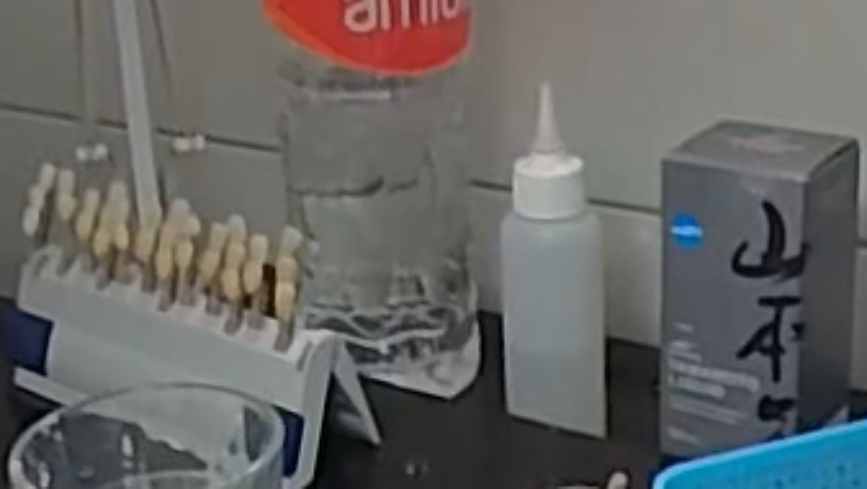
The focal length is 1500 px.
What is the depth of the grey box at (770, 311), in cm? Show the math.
Edges: (758, 122), (756, 444)
True size ≈ 11.9 cm
Apparent size = sqrt((758 - 756)^2 + (444 - 122)^2) = 322 px
Distance = focal length * true size / apparent size = 1500 * 11.9 / 322 = 55.4 cm
